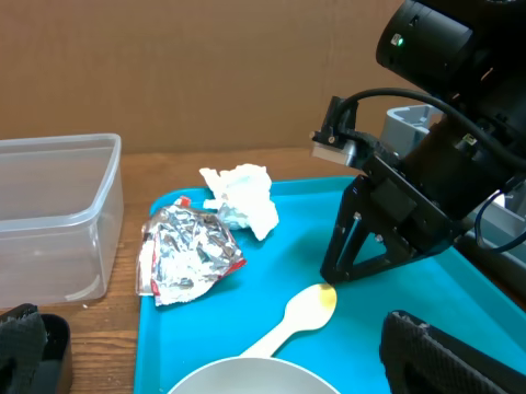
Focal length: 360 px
The span of the crinkled silver-and-red foil wrapper from edge to edge is 0.092 m.
Going straight from the crinkled silver-and-red foil wrapper located at (x=189, y=257) to the teal tray located at (x=196, y=333) covers 0.064 m.
